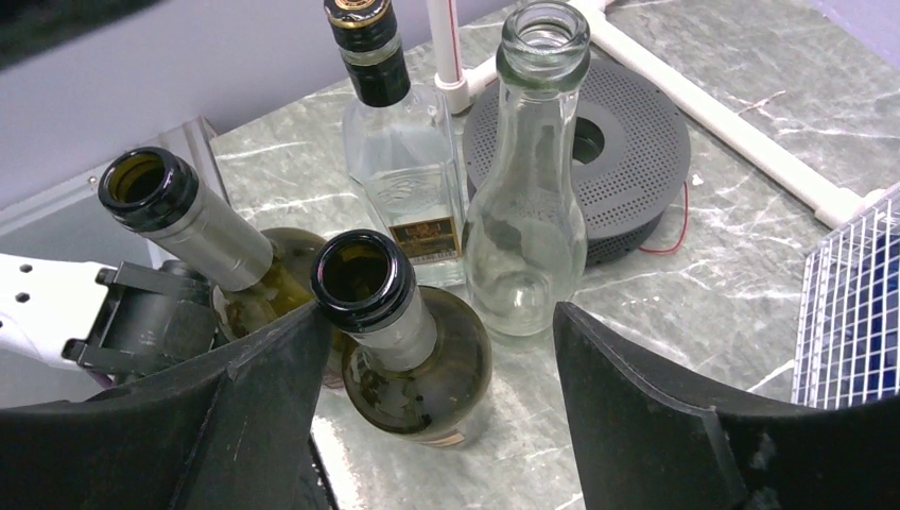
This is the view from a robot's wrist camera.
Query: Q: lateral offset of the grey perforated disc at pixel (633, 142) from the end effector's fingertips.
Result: 15.8 cm right
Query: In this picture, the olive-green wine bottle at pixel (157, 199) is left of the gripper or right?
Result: left
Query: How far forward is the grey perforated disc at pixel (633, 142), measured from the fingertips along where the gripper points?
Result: approximately 25.3 cm
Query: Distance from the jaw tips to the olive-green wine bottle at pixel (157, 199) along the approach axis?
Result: approximately 2.5 cm
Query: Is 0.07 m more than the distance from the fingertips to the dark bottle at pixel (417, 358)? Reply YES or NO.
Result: YES
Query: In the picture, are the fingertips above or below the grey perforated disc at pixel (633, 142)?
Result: below
